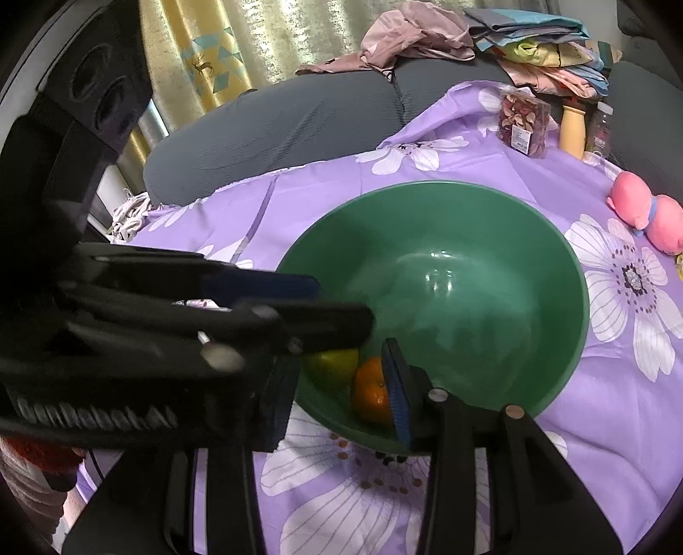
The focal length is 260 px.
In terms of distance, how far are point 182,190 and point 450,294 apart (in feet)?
2.356

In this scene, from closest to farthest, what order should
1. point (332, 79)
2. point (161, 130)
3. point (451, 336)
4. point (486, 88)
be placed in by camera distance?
1. point (451, 336)
2. point (486, 88)
3. point (332, 79)
4. point (161, 130)

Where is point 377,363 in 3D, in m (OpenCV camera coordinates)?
(0.021, 0.051, 0.153)

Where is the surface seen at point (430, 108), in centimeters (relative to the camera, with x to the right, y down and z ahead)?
(17.7, -34.6, 42.7)

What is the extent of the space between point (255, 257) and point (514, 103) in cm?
52.1

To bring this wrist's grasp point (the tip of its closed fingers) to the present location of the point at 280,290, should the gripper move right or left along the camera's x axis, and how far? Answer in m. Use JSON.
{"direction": "left", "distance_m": 0.030}

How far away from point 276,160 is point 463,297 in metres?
0.516

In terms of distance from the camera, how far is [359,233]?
22.9 centimetres

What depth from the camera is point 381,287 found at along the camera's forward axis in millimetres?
236

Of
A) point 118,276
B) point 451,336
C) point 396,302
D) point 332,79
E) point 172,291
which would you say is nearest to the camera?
point 118,276

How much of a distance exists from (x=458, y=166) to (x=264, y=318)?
1.280 feet

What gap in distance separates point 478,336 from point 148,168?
89.3 cm

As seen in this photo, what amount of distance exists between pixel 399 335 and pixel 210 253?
0.924 ft

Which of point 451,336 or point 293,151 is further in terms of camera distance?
point 293,151

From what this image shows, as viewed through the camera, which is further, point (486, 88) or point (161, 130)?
point (161, 130)

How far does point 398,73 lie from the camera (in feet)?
1.410

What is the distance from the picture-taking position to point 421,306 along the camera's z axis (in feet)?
0.709

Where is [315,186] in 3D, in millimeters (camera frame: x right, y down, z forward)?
(-45, -157, 420)

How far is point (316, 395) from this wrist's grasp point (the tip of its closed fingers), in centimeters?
3.0

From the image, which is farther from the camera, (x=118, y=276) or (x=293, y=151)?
(x=293, y=151)

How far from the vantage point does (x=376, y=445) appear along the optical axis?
0.090 meters

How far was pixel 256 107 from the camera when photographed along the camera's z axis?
0.498 meters

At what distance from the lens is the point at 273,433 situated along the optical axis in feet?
0.213

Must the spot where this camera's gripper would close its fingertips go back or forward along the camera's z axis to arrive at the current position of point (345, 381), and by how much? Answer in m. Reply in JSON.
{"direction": "forward", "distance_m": 0.024}

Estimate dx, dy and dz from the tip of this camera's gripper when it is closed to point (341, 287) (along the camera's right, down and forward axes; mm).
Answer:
(-2, -29, 101)

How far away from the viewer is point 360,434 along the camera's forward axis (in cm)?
9.5

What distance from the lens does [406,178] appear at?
1.154 feet
